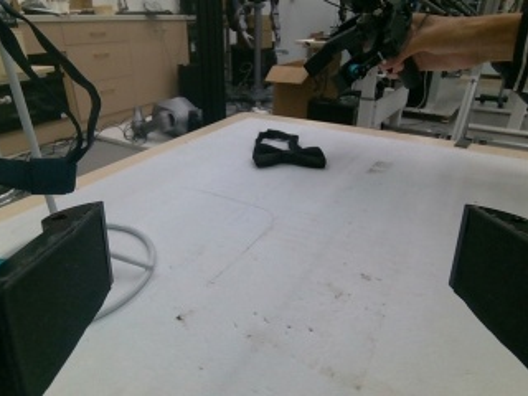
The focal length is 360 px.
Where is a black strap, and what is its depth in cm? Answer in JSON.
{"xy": [306, 157], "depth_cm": 48.3}
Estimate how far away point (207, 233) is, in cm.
34.2
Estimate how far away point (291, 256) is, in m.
0.31
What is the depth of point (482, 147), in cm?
55.9
